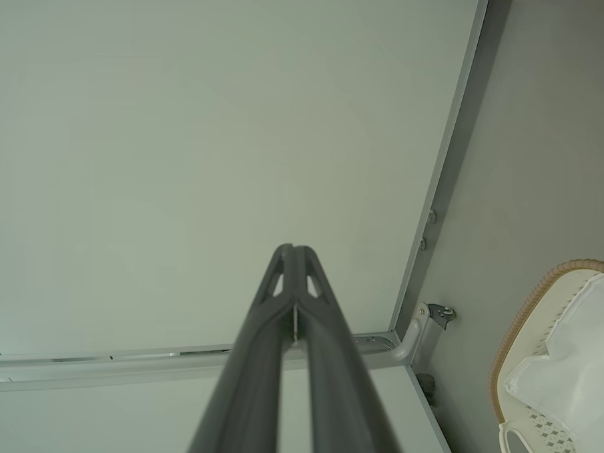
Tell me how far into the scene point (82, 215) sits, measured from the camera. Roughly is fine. 67 centimetres
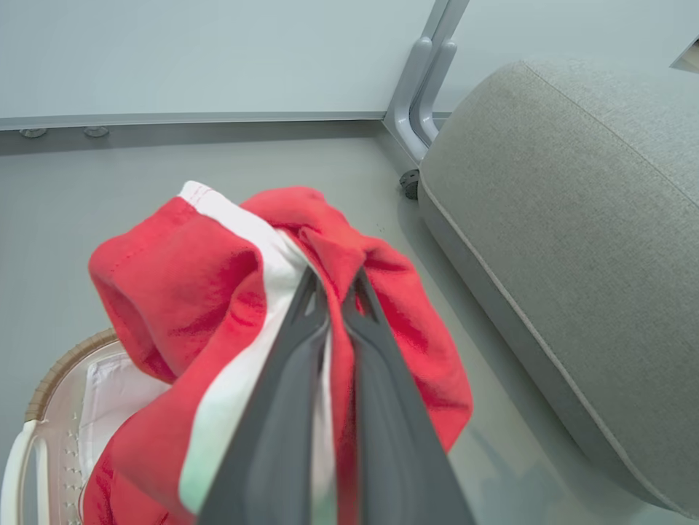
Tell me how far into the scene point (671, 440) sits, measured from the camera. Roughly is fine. 36 centimetres
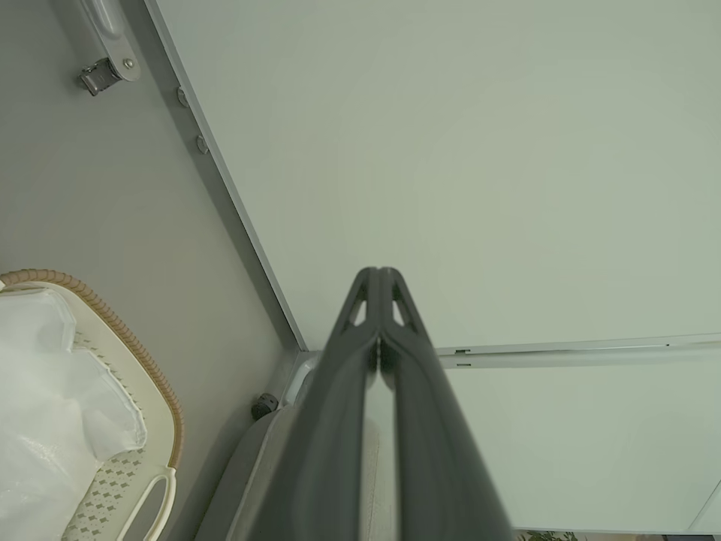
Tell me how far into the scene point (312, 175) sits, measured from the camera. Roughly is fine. 68 centimetres
